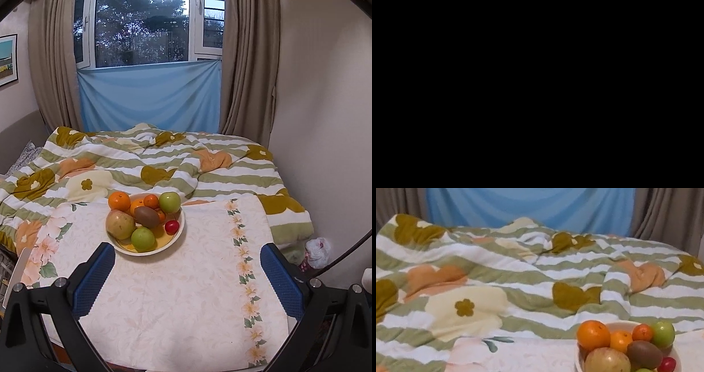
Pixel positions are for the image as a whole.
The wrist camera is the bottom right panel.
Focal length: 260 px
Q: Depth-wise, which is further back, the yellowish apple at (607, 370) or the small red fruit at (666, 365)?
A: The small red fruit
Q: Let me know whether the kiwi at (644, 354) exceeds 4 inches in width. Yes or no?
A: No
Q: Which is the closer of the two, the striped quilt at (401, 307) or the kiwi at (644, 354)?
A: The kiwi
